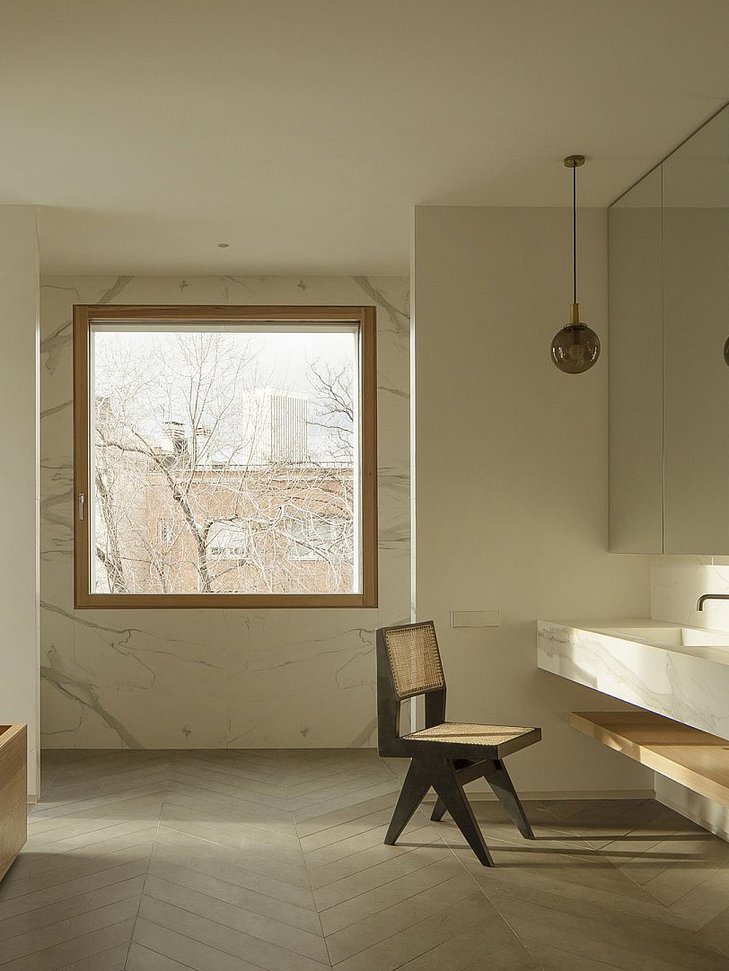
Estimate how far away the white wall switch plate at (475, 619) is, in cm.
438.7
